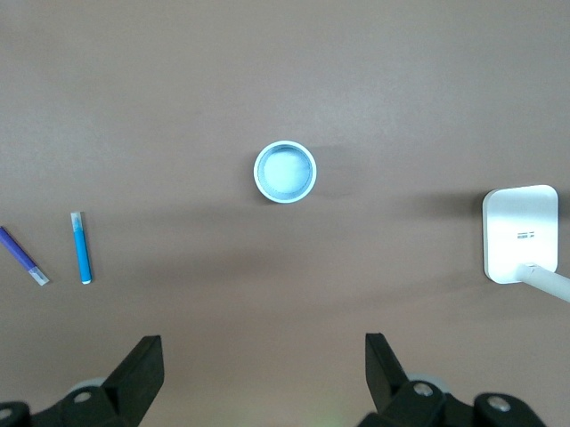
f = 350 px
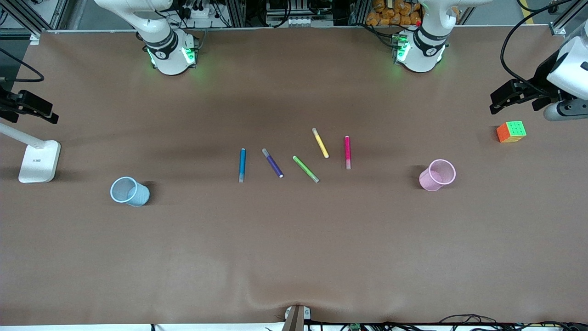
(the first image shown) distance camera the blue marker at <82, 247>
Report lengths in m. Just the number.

0.609

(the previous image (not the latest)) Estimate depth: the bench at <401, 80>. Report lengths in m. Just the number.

0.561

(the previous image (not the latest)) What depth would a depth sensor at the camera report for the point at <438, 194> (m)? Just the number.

0.592

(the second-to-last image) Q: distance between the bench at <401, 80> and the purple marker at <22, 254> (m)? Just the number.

0.728

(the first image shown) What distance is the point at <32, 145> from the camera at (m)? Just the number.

0.590

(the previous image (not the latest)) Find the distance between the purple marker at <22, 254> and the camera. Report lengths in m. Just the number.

0.616

